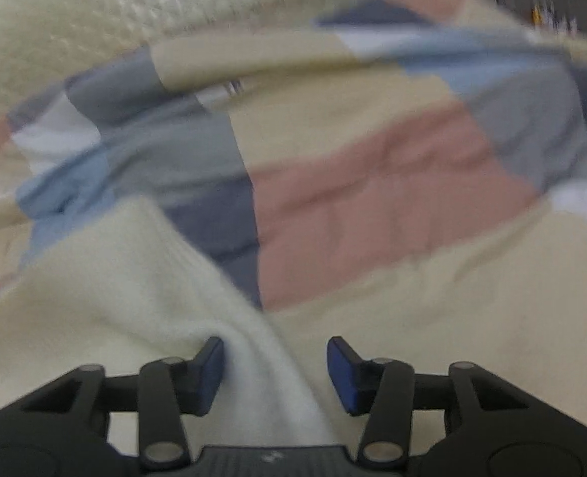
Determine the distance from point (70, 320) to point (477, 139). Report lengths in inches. The distance is about 14.7in.
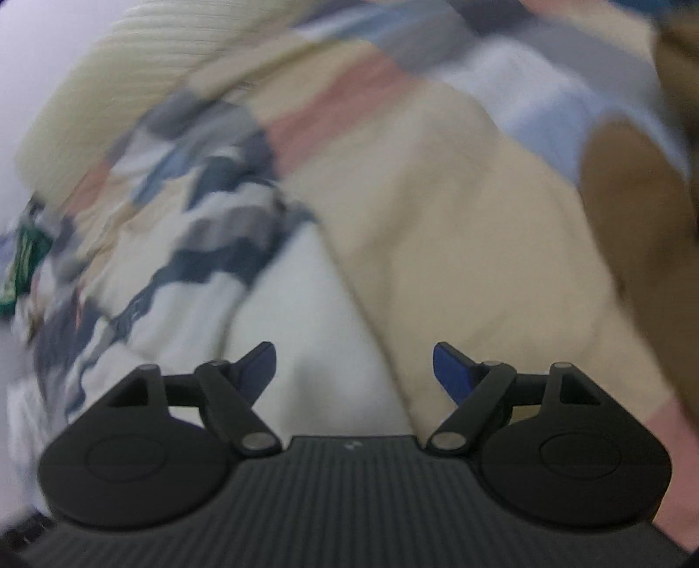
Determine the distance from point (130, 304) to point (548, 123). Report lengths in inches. The distance is about 22.8in.
